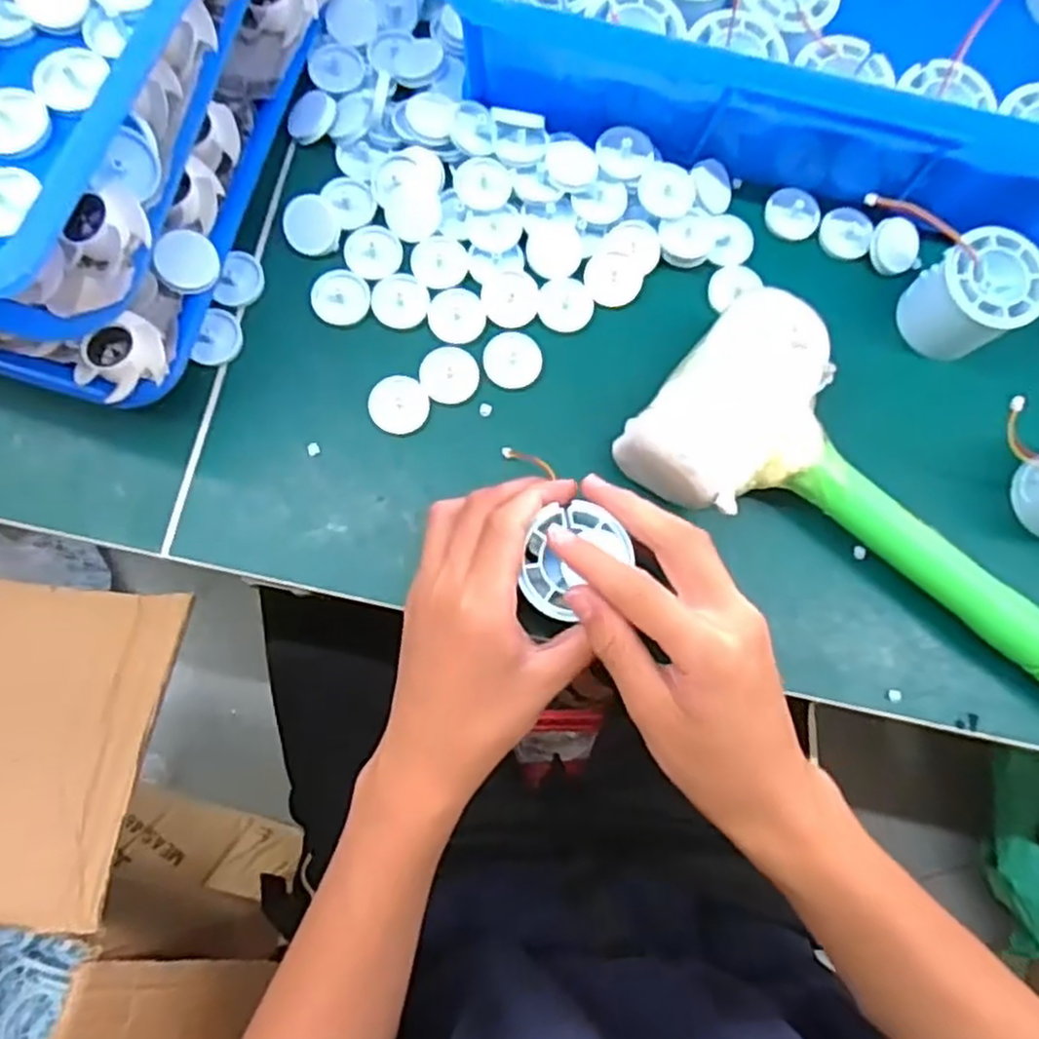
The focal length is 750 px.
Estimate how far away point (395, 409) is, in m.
0.404
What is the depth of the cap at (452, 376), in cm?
40.9
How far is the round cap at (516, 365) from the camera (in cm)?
41.4
